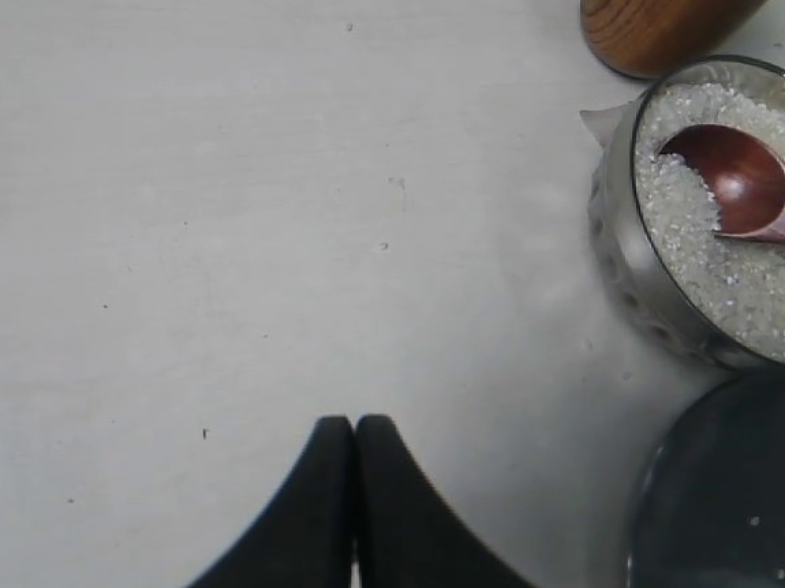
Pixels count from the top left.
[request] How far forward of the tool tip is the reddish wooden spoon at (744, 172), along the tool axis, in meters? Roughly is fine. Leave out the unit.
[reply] 0.20
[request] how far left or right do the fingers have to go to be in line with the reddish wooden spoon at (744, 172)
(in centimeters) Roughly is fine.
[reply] 17 to the right
